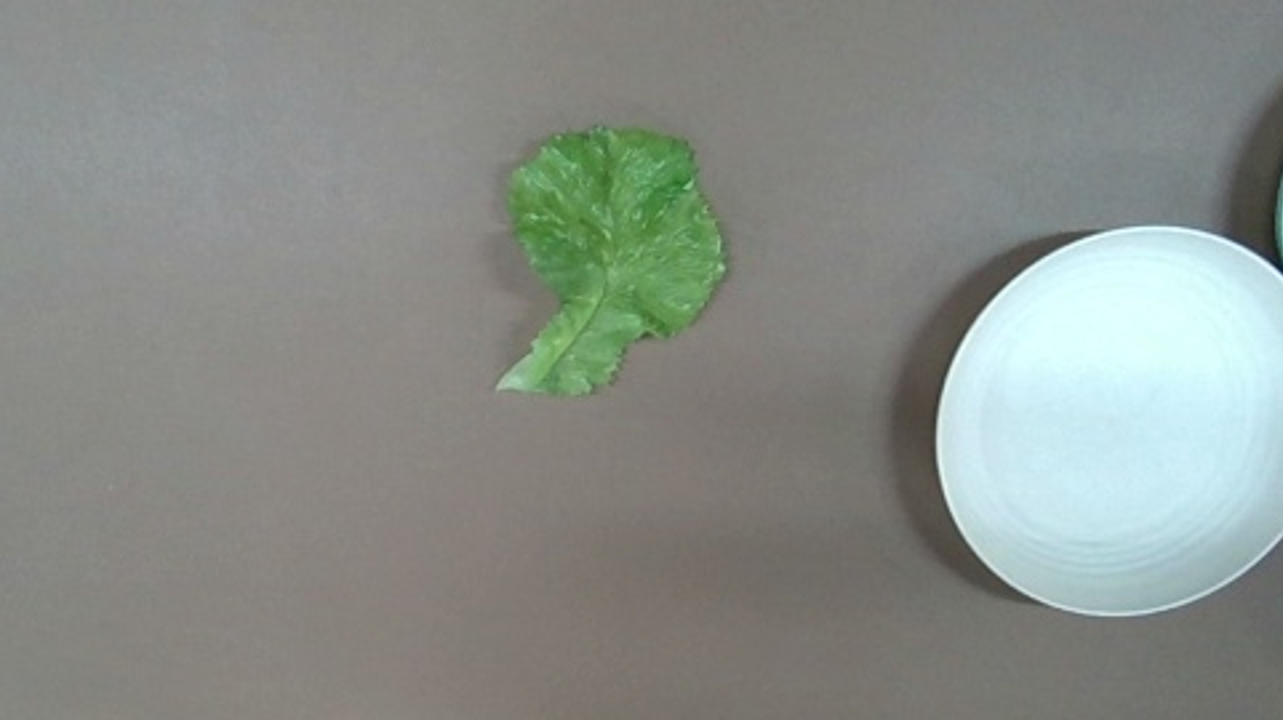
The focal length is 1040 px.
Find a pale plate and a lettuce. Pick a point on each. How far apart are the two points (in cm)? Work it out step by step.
Pale plate: at (1137, 401), depth: about 60.2 cm
Lettuce: at (617, 228), depth: about 58.8 cm
Gap in the image plane: about 32.2 cm
Depth gap = 60.2 - 58.8 = 1.4 cm
Total distance = sqrt(gap in the image plane^2 + depth gap^2) = sqrt(32.2^2 + 1.4^2) = 32.2 cm
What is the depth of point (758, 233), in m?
0.598
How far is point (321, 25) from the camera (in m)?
0.581
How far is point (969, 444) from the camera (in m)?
0.604
